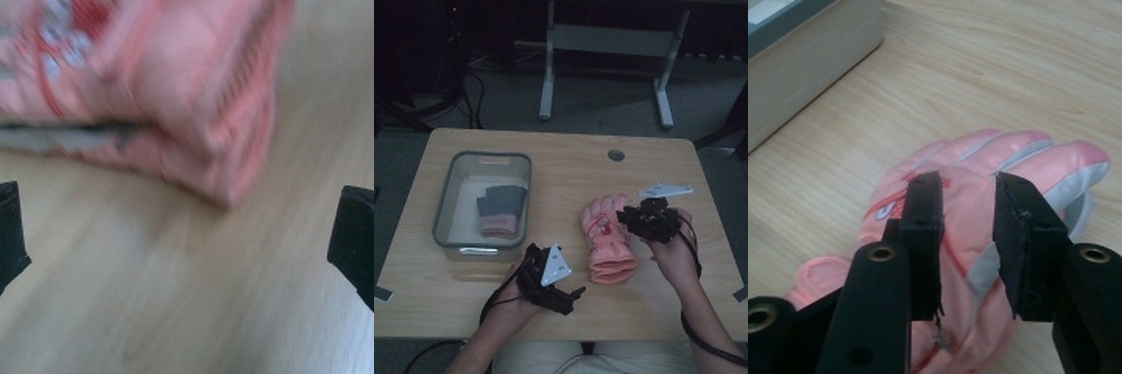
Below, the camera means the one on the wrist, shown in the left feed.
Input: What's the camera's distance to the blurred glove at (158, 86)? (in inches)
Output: Around 6.0 in.
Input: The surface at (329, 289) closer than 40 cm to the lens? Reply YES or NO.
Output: YES
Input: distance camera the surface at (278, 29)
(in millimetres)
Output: About 178 mm.
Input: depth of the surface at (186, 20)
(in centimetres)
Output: Depth: 15.3 cm.
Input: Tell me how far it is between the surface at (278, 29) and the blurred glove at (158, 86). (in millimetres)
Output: About 73 mm.
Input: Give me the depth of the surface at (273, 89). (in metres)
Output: It's 0.246 m away.
